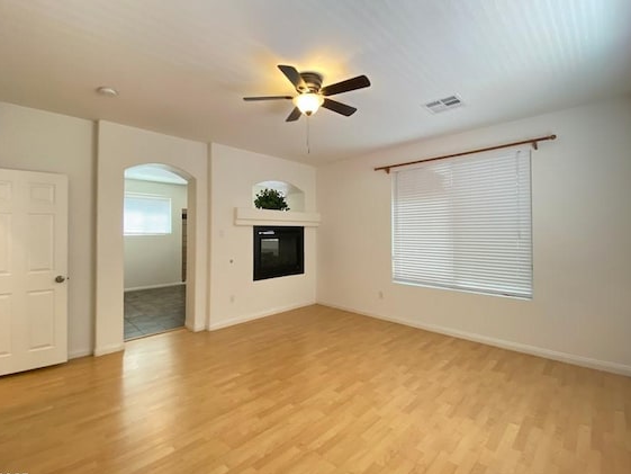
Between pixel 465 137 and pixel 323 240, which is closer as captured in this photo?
pixel 465 137

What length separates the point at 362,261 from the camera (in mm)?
5208

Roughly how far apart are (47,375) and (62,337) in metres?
0.38

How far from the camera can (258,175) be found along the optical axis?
4992 millimetres

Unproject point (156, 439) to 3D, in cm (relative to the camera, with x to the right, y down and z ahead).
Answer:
(-107, 136, 212)

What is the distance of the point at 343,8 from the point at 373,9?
181 millimetres

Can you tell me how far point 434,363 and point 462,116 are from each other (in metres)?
2.76

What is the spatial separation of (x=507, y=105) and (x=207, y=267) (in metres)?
4.25

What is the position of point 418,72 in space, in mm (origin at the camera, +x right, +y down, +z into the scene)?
(856, -1358, 2433)

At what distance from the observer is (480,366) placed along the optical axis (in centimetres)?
320

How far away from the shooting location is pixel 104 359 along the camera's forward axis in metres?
3.43

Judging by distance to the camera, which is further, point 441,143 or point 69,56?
point 441,143

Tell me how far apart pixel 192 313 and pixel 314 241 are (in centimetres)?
253

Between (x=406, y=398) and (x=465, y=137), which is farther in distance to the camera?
(x=465, y=137)

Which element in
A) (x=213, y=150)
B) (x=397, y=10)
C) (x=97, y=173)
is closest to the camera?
(x=397, y=10)

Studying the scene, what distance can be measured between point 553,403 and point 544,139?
2.61 meters

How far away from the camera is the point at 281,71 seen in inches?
85.9

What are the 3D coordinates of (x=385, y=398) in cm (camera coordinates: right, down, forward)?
(60, 136, 263)

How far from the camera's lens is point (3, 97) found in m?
2.92

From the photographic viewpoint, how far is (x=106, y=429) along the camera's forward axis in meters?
2.23

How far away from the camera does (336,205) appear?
5586 mm

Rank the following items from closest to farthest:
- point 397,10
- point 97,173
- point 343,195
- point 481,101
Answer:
1. point 397,10
2. point 481,101
3. point 97,173
4. point 343,195

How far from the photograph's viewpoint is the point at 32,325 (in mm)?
3147
